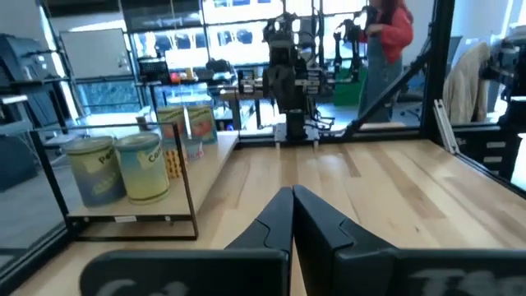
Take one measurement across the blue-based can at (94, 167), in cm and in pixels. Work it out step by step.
Actual span ≈ 10.9 cm
Edges: (87, 138), (103, 205)
Span in the image = √((103 − 87)² + (205 − 138)²) = 69 px
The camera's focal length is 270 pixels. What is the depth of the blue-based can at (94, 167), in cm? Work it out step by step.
Depth = focal length × actual span ÷ span in the image = 270 × 10.9 ÷ 69 = 42.7 cm
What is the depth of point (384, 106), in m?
0.721
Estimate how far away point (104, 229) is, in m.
0.436
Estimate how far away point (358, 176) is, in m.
0.558
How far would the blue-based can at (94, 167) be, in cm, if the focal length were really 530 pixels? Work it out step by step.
Depth = focal length × actual span ÷ span in the image = 530 × 10.9 ÷ 69 = 83.7 cm
